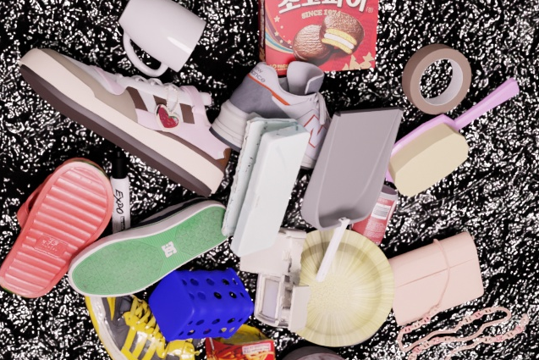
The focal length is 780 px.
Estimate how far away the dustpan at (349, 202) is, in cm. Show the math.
Endpoints: (377, 109), (318, 281)
Real size ~ 25.3 cm
Apparent size = sqrt((377 - 318)**2 + (281 - 109)**2) = 182 px
Depth = focal length * real size / apparent size = 780 * 25.3 / 182 = 108.4 cm
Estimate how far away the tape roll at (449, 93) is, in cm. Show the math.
Endpoints: (436, 43), (436, 114)
Real size ~ 10.1 cm
Apparent size = 114 - 43 = 71 px
Depth = focal length * real size / apparent size = 780 * 10.1 / 71 = 111.0 cm
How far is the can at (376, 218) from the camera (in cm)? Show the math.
Endpoints: (393, 187), (364, 236)
Real size ~ 8.6 cm
Apparent size = sqrt((393 - 364)**2 + (236 - 187)**2) = 57 px
Depth = focal length * real size / apparent size = 780 * 8.6 / 57 = 117.7 cm
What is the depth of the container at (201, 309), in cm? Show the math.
Endpoints: (149, 307), (253, 301)
Real size ~ 14.9 cm
Apparent size = sqrt((253 - 149)**2 + (307 - 301)**2) = 104 px
Depth = focal length * real size / apparent size = 780 * 14.9 / 104 = 111.8 cm
